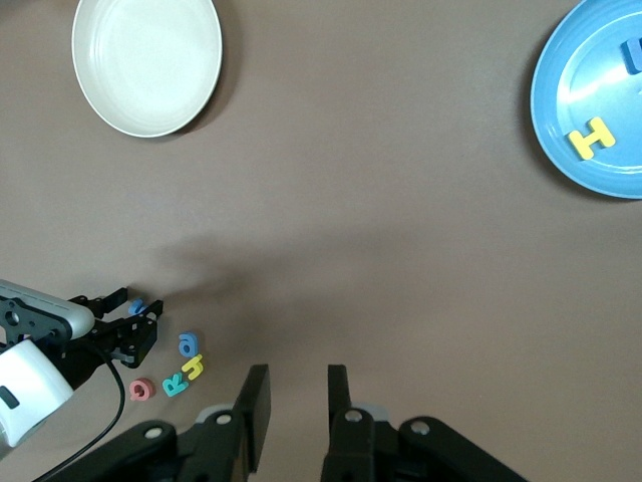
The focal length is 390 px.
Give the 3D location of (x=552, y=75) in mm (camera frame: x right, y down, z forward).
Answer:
(219, -159, 367)

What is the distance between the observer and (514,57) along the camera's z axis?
1.253 ft

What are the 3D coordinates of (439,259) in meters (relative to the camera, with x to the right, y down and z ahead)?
(0.130, 0.019, 0.432)

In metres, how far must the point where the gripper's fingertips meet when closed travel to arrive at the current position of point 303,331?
0.33

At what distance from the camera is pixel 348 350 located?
1.566 feet

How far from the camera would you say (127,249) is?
0.53 meters

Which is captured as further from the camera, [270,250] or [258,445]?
[270,250]

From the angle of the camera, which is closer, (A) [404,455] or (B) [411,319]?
(A) [404,455]

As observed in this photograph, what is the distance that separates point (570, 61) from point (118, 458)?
0.45 metres

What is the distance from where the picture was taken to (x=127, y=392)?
1.884 ft

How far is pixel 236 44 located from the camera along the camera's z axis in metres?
0.45

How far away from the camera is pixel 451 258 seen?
42.9 centimetres

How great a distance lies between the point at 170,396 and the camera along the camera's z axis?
0.55 m

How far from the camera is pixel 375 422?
12.1 centimetres

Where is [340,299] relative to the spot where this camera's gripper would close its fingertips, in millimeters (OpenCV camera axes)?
(32, 9, 305)

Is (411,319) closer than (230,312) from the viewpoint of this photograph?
Yes

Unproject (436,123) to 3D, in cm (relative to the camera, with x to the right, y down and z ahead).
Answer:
(12.0, -12.7, 41.0)

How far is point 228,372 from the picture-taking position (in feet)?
1.72

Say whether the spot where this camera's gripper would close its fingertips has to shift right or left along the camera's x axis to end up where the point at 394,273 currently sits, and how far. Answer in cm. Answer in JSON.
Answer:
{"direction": "right", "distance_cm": 9.3}

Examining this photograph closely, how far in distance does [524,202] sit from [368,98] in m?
0.20

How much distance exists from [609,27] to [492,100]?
112mm

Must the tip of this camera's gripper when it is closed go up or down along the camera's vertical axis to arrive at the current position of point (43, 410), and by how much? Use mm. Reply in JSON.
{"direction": "down", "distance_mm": 76}

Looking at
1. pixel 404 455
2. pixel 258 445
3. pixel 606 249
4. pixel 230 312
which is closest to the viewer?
pixel 404 455

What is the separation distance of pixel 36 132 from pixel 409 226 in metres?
0.52

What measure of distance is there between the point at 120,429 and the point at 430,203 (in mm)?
566

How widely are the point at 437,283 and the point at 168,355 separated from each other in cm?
38.1

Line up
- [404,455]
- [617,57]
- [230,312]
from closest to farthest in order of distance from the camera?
[404,455] → [617,57] → [230,312]
